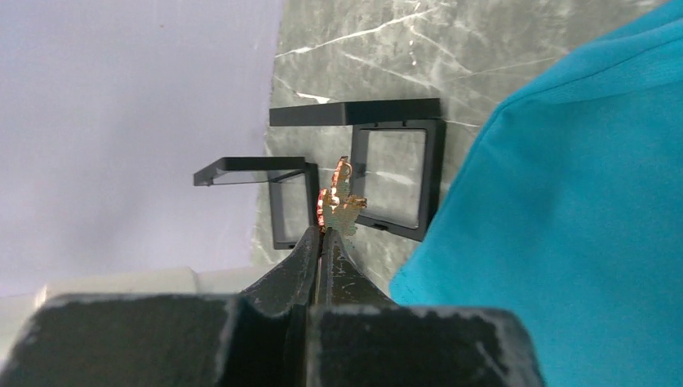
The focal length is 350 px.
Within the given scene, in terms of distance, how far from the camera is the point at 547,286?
153mm

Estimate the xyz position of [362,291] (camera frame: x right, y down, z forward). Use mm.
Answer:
(5, 23, 82)

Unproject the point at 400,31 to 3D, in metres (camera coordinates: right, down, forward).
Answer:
(0.037, -0.102, 0.222)

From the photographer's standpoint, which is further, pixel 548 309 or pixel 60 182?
pixel 60 182

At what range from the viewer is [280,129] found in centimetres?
33.9

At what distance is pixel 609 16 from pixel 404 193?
0.416 ft

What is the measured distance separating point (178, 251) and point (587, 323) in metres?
0.342

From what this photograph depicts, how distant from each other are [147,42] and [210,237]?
7.51 inches

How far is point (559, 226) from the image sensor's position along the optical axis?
5.87 inches

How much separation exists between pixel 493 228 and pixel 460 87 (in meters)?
0.077

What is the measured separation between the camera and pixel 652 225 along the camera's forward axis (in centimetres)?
12.6

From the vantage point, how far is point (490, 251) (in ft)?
0.564

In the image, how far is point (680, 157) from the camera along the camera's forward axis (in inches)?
4.74

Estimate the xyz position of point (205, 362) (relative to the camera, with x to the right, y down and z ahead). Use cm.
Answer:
(-1.2, 1.5, 3.0)

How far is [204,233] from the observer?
36.6 cm

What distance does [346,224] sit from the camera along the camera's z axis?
0.161 meters

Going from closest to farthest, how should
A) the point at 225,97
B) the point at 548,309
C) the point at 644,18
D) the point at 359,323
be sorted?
the point at 359,323 → the point at 644,18 → the point at 548,309 → the point at 225,97

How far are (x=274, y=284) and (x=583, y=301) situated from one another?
13.0 cm

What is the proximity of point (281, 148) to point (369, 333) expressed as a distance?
317mm

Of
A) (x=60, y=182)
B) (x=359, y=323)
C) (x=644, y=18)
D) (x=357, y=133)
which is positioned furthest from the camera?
(x=60, y=182)

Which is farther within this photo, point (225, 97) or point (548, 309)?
point (225, 97)

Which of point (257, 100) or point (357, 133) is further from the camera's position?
point (257, 100)

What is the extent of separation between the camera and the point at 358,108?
0.149m
